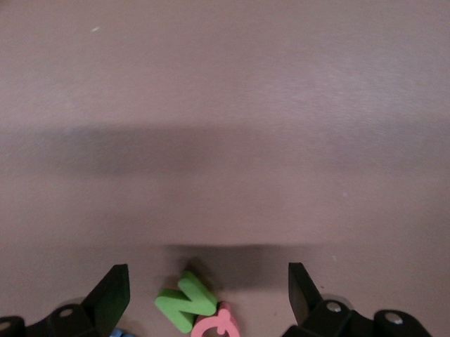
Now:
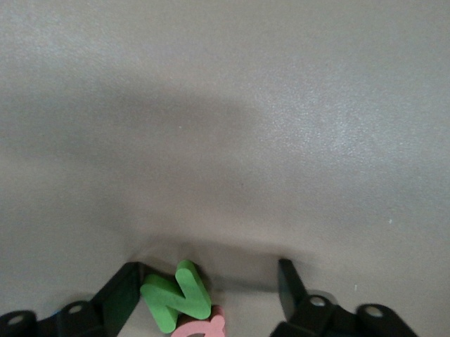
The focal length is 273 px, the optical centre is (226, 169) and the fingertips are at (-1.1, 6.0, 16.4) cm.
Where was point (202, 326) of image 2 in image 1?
[212, 321]
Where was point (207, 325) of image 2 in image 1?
[216, 319]
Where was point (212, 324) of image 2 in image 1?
[220, 318]
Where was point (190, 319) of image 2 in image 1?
[201, 318]
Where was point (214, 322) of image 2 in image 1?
[221, 316]
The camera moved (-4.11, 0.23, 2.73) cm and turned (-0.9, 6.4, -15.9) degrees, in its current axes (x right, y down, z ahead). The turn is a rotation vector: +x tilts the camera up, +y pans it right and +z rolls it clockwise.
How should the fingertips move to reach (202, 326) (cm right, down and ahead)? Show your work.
Same point in image 1: (212, 321)
Lens distortion: small
Corrected for the turn = (212, 321) rotated by (0.9, -6.4, 15.9) degrees = (140, 305)
Parallax in x = 140 - 202 = -62 px
Pixels from centre = 140 - 226 = -86 px
Depth = (focal length · move right - pixels from centre · move ahead) / parallax = (273 · (-4.11) - (-86) · 2.73) / (-62) = (-1122.03 - (-234.78)) / (-62) = -887.25 / (-62) = 14.3 cm
Right of the camera = (x - centre x) · depth / focal length = (202 - 226) · 14.3 / 273 = -1.3 cm
Down from the camera = (y - centre y) · depth / focal length = (326 - 169) · 14.3 / 273 = 8.2 cm
From the fingertips = (right, down, depth) - fingertips = (-1.3, 8.2, 14.3) - (-1.1, 6.0, 16.4) = (-0.2, 2.2, -2.1) cm
Is that point where the fingertips would close? no
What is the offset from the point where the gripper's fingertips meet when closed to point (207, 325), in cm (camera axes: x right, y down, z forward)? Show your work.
Same point in image 1: (216, 319)
Lens distortion: small
Corrected for the turn = (216, 319) rotated by (0.9, -6.4, 15.9) degrees = (145, 303)
Parallax in x = 145 - 207 = -62 px
Pixels from centre = 145 - 226 = -81 px
Depth = (focal length · move right - pixels from centre · move ahead) / parallax = (273 · (-4.11) - (-81) · 2.73) / (-62) = (-1122.03 - (-221.13)) / (-62) = -900.9 / (-62) = 14.5 cm
Right of the camera = (x - centre x) · depth / focal length = (207 - 226) · 14.5 / 273 = -1.0 cm
Down from the camera = (y - centre y) · depth / focal length = (325 - 169) · 14.5 / 273 = 8.3 cm
From the fingertips = (right, down, depth) - fingertips = (-1.0, 8.3, 14.5) - (-1.1, 6.0, 16.4) = (0.1, 2.3, -1.9) cm
Is that point where the fingertips would close? no
